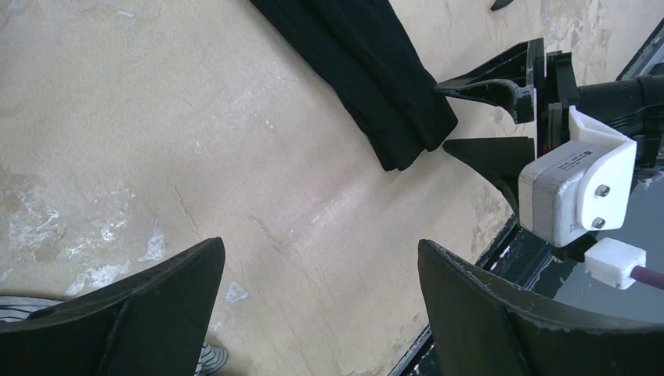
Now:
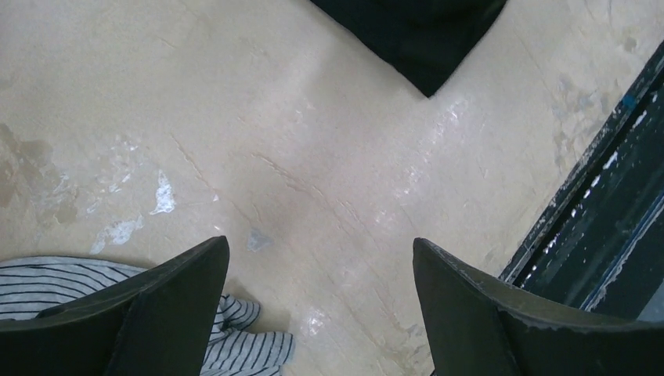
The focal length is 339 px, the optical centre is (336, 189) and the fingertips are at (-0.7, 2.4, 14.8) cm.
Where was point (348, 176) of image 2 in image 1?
[323, 244]
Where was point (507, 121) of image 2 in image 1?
[444, 213]
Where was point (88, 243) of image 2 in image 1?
[65, 284]
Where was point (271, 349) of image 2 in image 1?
out of view
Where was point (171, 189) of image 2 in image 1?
[165, 238]
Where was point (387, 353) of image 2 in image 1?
out of view
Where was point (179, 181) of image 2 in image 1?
[174, 232]
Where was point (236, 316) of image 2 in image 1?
[208, 363]
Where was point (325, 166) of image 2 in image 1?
[305, 233]
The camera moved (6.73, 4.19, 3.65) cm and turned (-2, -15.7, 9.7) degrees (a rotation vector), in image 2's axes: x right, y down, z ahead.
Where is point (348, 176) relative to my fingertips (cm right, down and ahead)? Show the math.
Same point in image 1: (323, 244)
Lens distortion: small
With the camera's turn undone = (323, 244) rotated by (2, 15.7, -9.7) degrees = (426, 227)
Parallax in x = 426 - 348 = 78 px
Pixels from centre = 426 - 336 = 90 px
Depth = (focal length · move right - pixels from centre · move ahead) / parallax = (339 · 6.73 - 90 · 3.65) / 78 = (2281.47 - 328.5) / 78 = 1952.97 / 78 = 25.0 cm
Right of the camera = (x - centre x) · depth / focal length = (348 - 336) · 25.0 / 339 = 0.9 cm
Down from the camera = (y - centre y) · depth / focal length = (176 - 189) · 25.0 / 339 = -1.0 cm
From the fingertips = (right, down, depth) - fingertips = (0.9, -1.0, 25.0) - (-0.7, 2.4, 14.8) = (1.6, -3.4, 10.2) cm
Is that point where the fingertips would close? no
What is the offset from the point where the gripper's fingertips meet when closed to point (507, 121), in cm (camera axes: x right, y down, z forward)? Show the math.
Same point in image 1: (444, 213)
Lens distortion: small
With the camera's turn undone = (444, 213) rotated by (2, 15.7, -9.7) degrees = (561, 174)
Parallax in x = 561 - 507 = 54 px
Pixels from centre = 561 - 336 = 225 px
Depth = (focal length · move right - pixels from centre · move ahead) / parallax = (339 · 6.73 - 225 · 3.65) / 54 = (2281.47 - 821.25) / 54 = 1460.22 / 54 = 27.0 cm
Right of the camera = (x - centre x) · depth / focal length = (507 - 336) · 27.0 / 339 = 13.6 cm
Down from the camera = (y - centre y) · depth / focal length = (121 - 189) · 27.0 / 339 = -5.4 cm
From the fingertips = (right, down, depth) - fingertips = (13.6, -5.4, 27.0) - (-0.7, 2.4, 14.8) = (14.3, -7.8, 12.2) cm
Is that point where the fingertips would close? no
